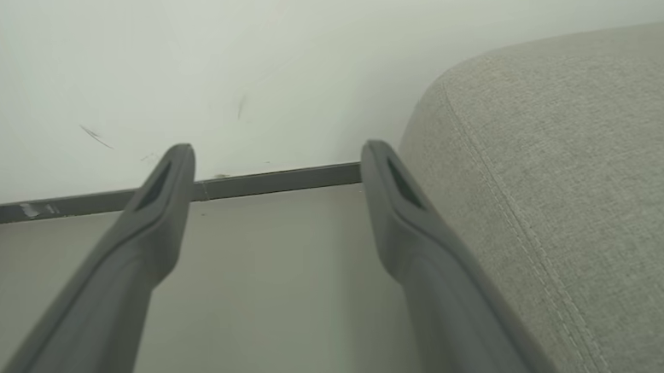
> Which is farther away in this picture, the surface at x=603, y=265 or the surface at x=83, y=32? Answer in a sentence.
Of the two, the surface at x=603, y=265 and the surface at x=83, y=32, the farther is the surface at x=83, y=32.
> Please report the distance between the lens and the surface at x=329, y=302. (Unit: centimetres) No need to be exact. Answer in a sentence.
Seen from the camera, the surface at x=329, y=302 lies at a depth of 60 cm.
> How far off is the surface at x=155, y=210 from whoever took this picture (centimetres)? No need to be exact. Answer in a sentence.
The surface at x=155, y=210 has a depth from the camera of 8 cm.
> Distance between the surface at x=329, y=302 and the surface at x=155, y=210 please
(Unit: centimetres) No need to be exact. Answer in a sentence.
The Euclidean distance from the surface at x=329, y=302 to the surface at x=155, y=210 measures 54 cm.
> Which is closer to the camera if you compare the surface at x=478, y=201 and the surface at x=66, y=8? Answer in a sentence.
Between the surface at x=478, y=201 and the surface at x=66, y=8, the one more in the foreground is the surface at x=478, y=201.
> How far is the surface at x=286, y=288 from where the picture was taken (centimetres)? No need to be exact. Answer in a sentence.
Relative to the camera, the surface at x=286, y=288 sits at a depth of 62 cm.
